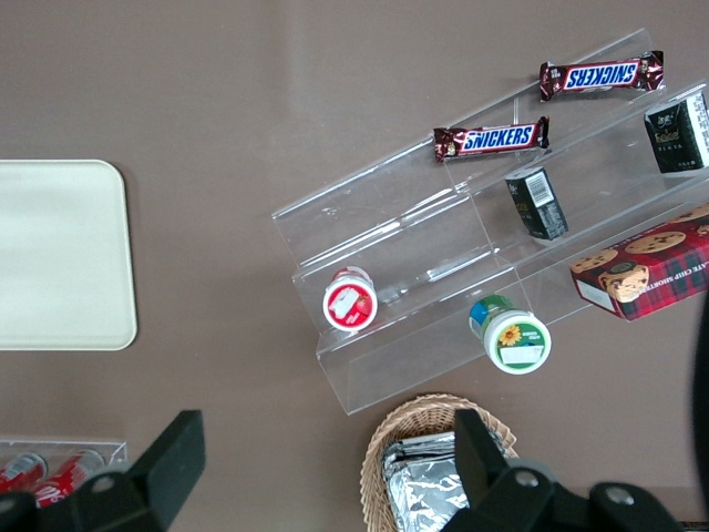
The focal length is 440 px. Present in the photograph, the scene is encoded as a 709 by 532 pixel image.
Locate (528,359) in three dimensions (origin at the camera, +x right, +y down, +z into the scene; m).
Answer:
(0.134, 0.078, 0.352)

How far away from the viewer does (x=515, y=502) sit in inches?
3.63

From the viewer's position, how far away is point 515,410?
0.62 m

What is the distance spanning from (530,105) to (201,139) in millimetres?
415

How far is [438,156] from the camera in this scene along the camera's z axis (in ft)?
1.73

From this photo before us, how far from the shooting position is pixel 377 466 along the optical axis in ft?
1.97

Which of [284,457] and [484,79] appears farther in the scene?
[284,457]

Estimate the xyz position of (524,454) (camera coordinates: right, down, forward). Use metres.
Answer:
(0.233, 0.275, 0.631)

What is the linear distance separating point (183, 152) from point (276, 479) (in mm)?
472

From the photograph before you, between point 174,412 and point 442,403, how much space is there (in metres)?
0.38

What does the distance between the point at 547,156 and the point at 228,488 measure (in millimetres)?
631

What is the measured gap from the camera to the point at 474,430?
0.405 ft

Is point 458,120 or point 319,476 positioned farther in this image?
point 319,476

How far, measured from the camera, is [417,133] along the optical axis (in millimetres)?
554

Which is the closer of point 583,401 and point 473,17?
point 473,17

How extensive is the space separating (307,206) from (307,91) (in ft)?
0.47

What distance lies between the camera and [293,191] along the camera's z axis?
1.865 ft

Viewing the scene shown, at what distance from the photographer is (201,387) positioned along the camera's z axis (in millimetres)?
619

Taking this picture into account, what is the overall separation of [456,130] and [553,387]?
0.37 meters

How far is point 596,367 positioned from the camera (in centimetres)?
60.2

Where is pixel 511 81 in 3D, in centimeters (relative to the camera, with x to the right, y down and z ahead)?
(18.4, -22.3, 54.3)
